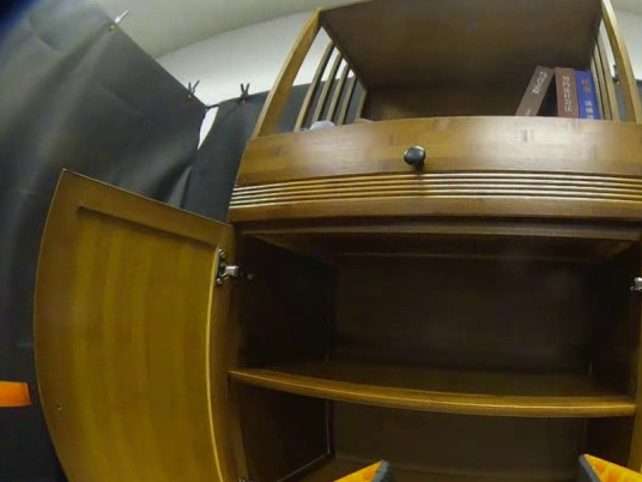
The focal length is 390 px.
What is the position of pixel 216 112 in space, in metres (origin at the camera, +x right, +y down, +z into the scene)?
(-0.491, -0.603, 1.527)

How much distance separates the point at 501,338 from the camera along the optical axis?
2.216 feet

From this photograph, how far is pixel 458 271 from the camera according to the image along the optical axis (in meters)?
0.745

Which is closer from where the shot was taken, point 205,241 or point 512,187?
point 512,187

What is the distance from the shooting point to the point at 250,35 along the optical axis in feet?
7.998

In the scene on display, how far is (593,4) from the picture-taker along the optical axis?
0.503m

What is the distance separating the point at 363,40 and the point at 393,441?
1.066 meters

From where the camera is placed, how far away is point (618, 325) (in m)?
0.428

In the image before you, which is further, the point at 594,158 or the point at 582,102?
the point at 582,102

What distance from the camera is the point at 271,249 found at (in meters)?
0.660

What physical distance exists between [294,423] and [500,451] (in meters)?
0.436

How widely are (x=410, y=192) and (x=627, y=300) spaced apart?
35.1 centimetres

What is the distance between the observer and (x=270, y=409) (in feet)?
2.010

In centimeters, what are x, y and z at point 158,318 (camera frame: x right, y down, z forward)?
(-20.2, 9.1, 42.7)

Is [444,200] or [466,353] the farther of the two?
[466,353]

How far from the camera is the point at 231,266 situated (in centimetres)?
56.0

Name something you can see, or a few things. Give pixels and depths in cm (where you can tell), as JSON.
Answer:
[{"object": "cabinet", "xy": [443, 324], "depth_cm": 73.4}, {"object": "round knob", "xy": [415, 156], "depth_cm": 45.5}, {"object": "shelf", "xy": [435, 390]}]

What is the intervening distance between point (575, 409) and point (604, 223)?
0.255 metres
